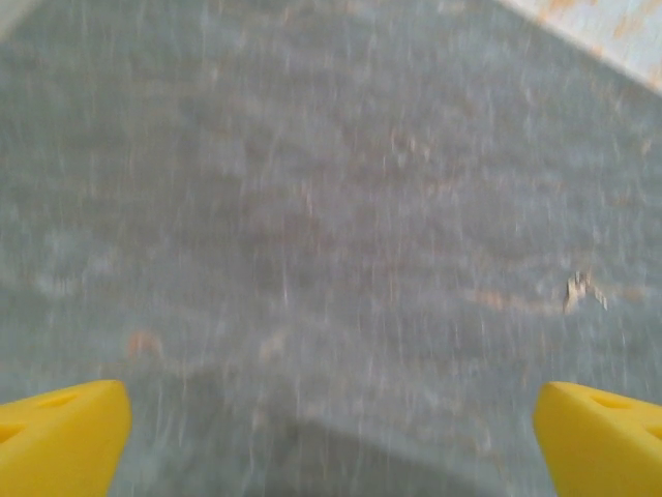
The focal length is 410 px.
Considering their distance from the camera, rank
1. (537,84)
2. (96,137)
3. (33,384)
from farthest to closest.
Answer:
(537,84) > (96,137) > (33,384)

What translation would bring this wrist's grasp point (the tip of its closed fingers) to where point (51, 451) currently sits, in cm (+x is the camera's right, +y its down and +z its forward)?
(-4.9, 0.0, -2.4)

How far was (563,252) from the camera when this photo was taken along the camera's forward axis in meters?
0.333

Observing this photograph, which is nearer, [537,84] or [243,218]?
[243,218]

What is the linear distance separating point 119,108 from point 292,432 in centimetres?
23.7

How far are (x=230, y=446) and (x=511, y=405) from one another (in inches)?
7.49

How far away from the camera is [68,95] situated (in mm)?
265

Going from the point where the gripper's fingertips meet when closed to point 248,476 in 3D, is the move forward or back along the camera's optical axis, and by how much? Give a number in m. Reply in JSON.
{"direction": "forward", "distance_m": 0.133}

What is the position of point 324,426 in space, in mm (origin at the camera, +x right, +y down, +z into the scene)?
(-1, 106, 245)

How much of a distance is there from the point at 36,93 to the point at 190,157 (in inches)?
4.09

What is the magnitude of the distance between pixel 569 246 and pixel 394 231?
0.158 metres

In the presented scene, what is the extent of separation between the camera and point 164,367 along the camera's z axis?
232mm

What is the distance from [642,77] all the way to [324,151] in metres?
0.381

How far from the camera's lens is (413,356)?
0.894ft

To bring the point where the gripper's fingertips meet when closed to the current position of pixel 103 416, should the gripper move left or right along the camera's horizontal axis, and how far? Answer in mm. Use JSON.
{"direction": "left", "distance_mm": 48}

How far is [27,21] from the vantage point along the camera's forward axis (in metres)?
0.273

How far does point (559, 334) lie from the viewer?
30.8cm

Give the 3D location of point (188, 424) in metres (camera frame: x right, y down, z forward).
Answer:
(-0.077, 0.098, 0.227)

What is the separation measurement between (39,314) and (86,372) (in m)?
0.042

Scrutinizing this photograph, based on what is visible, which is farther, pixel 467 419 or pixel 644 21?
pixel 644 21

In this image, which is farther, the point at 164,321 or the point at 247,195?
the point at 247,195

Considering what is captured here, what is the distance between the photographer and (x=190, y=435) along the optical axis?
8.86 inches

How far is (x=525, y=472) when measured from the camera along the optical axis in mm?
268

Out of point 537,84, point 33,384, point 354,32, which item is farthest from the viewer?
point 537,84

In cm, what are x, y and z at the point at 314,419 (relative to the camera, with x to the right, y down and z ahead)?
(-0.7, 10.3, 24.4)

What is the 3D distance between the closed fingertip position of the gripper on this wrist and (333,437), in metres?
0.170

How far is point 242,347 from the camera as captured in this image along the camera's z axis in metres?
0.246
